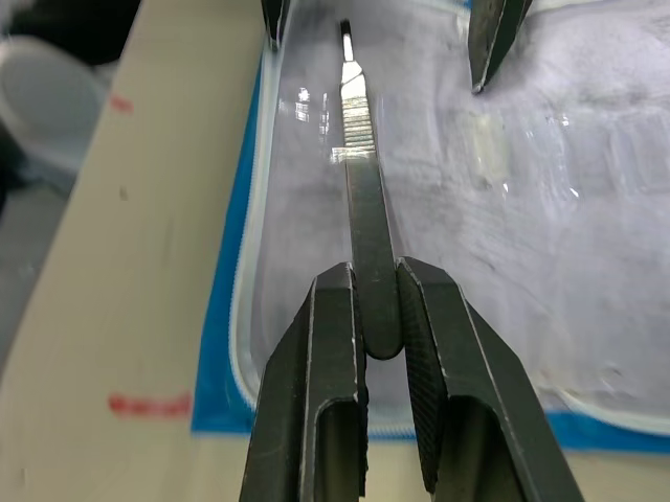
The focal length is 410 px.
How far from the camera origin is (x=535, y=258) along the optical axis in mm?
127

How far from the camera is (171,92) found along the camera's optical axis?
14.7cm

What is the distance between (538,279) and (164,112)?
0.136m

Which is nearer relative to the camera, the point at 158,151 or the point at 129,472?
the point at 129,472

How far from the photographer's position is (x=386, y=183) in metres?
0.130

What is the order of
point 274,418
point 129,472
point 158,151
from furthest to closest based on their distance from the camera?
point 158,151 → point 129,472 → point 274,418

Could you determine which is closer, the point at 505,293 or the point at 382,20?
the point at 505,293

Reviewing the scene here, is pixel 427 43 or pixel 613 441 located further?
pixel 427 43

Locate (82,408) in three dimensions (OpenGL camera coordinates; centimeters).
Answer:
(-6.9, -4.4, -11.0)

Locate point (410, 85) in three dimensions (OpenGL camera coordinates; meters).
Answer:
(0.027, 0.059, -0.150)

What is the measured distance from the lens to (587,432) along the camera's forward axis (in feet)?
0.353

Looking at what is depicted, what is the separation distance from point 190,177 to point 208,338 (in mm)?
54

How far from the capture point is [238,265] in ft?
0.402

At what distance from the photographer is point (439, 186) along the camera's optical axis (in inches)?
5.25

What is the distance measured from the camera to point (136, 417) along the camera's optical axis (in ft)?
0.356

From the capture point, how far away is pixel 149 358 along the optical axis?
114 millimetres

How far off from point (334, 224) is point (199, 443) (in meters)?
0.070

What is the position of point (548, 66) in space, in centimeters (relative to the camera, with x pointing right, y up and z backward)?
(7.9, 6.8, -15.2)

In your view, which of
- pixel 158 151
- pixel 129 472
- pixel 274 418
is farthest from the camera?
pixel 158 151

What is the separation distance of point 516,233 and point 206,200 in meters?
0.099

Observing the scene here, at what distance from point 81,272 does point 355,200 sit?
0.297ft

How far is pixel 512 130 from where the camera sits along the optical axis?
14.6 centimetres

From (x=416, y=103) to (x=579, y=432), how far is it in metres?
0.114
